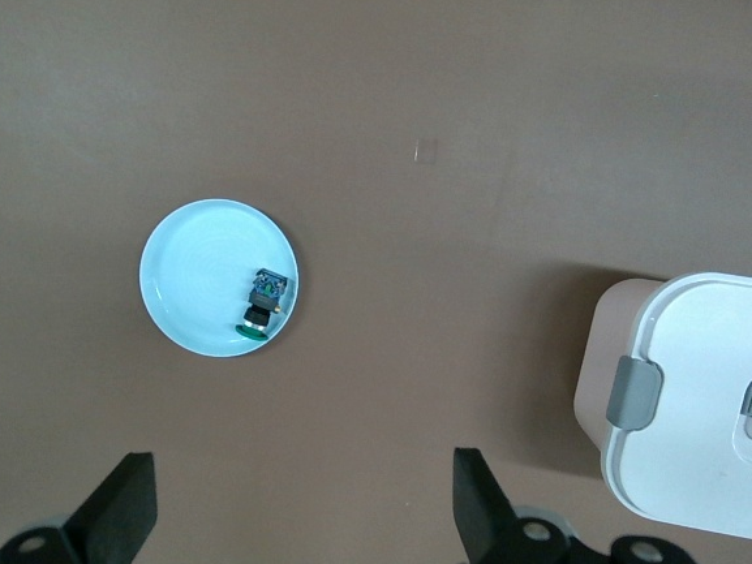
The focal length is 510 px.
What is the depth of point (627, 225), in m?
0.580
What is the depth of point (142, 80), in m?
0.576
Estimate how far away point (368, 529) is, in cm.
63.5
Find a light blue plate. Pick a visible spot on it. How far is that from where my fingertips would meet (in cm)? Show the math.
Where the fingertips would meet: pixel (307, 458), depth ~ 16.4 cm
Light blue plate: pixel (206, 252), depth ~ 59.5 cm
Forward = object depth - fingertip depth = 59.5 - 16.4 = 43.1 cm
Right of the fingertips ~ -14.6 cm
Down from the fingertips ~ -8.0 cm
Straight-line distance = sqrt(forward**2 + right**2 + down**2) = sqrt(43.1**2 + (-14.6)**2 + (-8.0)**2) = 46.2 cm
